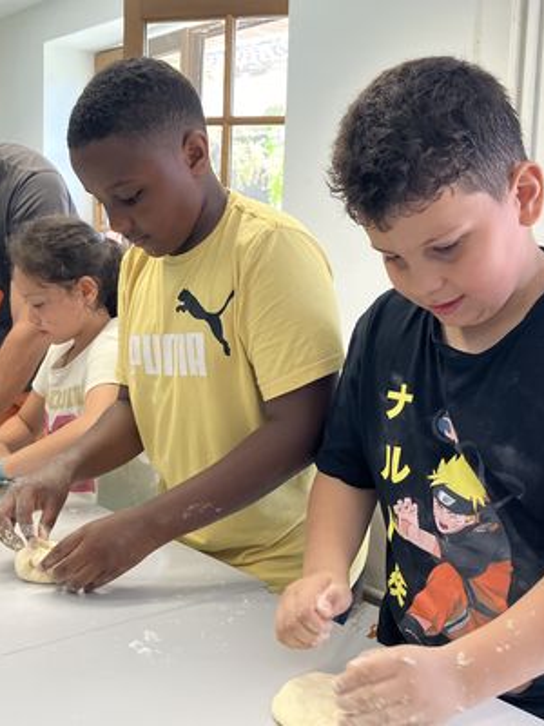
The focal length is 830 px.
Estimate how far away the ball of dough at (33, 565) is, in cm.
99.2
